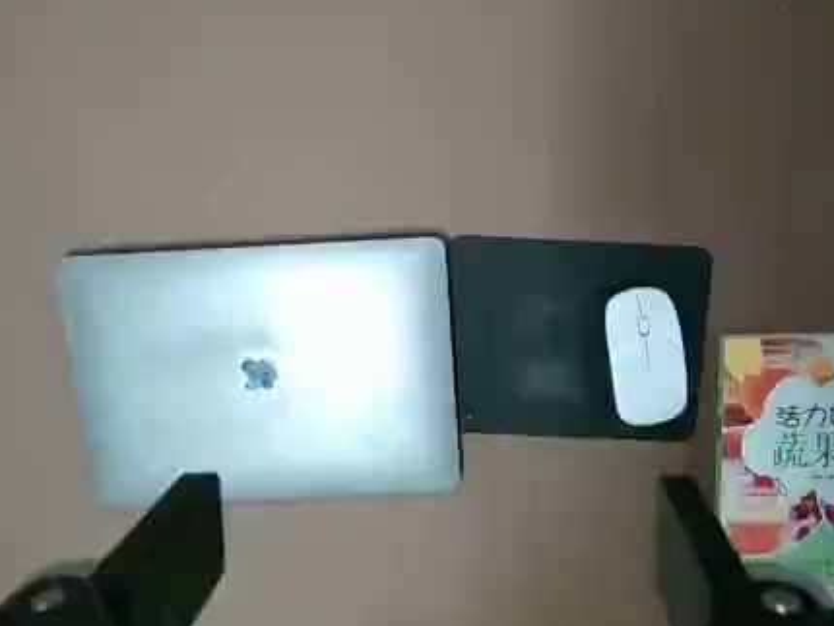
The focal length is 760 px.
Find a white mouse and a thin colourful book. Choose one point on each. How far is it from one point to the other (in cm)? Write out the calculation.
White mouse: at (644, 355), depth ≈ 58.1 cm
Thin colourful book: at (829, 469), depth ≈ 60.7 cm
Gap in the image plane ≈ 18.4 cm
Depth gap = 60.7 - 58.1 = 2.6 cm
Total distance = √(gap in the image plane² + depth gap²) = √(18.4² + 2.6²) = 18.6 cm
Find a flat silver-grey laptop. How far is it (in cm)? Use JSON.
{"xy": [258, 371], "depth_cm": 60.0}
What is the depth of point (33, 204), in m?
0.583
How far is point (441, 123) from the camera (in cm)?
57.3
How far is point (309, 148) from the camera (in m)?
0.576
